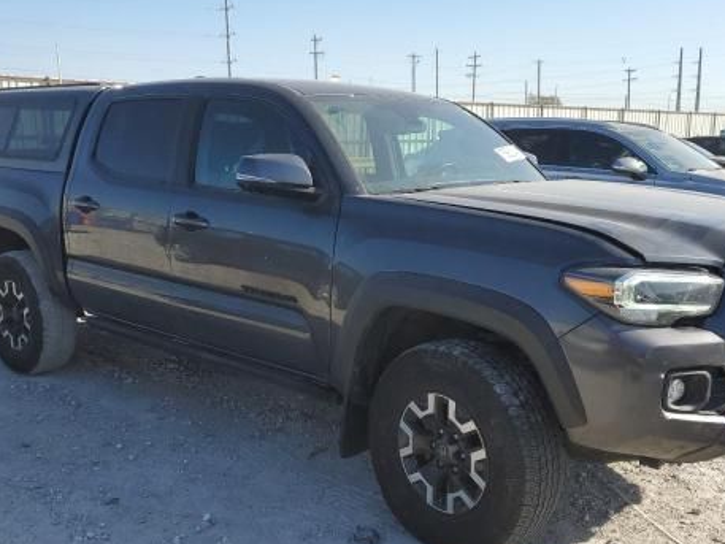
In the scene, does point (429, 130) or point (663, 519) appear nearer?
point (663, 519)

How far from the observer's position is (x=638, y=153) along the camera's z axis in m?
8.49

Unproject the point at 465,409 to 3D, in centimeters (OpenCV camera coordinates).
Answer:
(38, 51, 297)

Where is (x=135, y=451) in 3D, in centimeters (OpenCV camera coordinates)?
(-117, 93, 414)

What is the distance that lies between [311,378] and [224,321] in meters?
0.58

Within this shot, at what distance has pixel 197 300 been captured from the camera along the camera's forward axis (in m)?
4.06

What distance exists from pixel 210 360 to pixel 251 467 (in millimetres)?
573

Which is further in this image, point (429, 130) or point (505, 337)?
point (429, 130)

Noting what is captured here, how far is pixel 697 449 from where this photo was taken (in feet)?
8.85

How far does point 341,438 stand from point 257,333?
2.28 feet

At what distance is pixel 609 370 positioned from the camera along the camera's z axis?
263 centimetres

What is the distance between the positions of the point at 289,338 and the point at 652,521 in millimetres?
1775

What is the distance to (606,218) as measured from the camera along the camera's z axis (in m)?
3.05

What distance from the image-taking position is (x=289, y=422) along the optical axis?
4.54 metres

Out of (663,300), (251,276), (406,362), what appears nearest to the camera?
(663,300)

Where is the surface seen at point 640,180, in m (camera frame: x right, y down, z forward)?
(2.77, -0.92, 8.07)

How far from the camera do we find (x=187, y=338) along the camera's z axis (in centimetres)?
425

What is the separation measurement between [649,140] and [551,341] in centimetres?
686

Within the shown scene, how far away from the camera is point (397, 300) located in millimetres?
3138

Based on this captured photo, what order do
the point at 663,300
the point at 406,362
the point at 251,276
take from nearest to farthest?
the point at 663,300, the point at 406,362, the point at 251,276

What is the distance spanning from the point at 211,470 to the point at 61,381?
177 cm

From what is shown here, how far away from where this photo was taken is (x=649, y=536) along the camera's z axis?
3.29 metres
